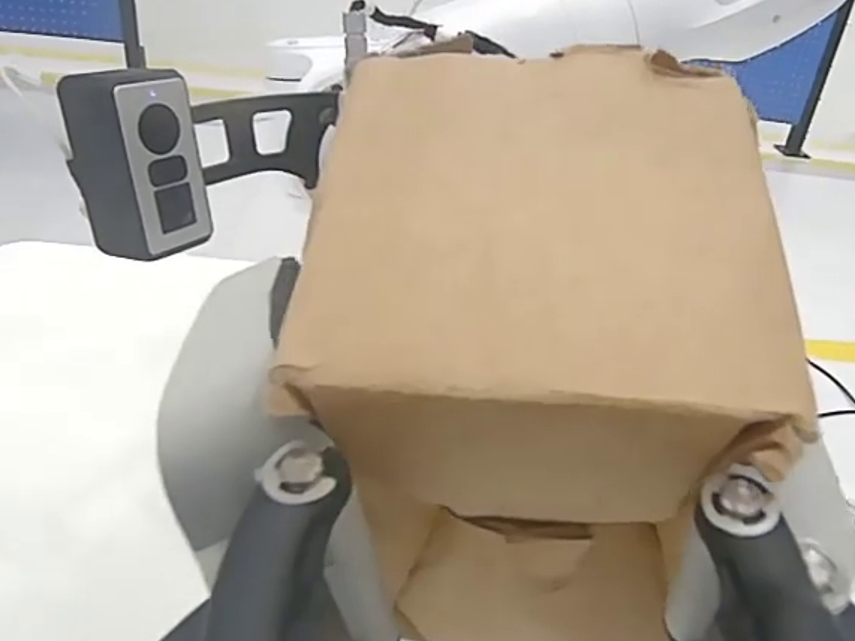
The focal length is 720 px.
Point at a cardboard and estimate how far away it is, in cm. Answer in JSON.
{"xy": [541, 322], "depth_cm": 9.6}
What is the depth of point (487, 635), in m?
0.14
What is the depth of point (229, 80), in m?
2.92
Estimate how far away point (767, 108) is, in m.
3.37
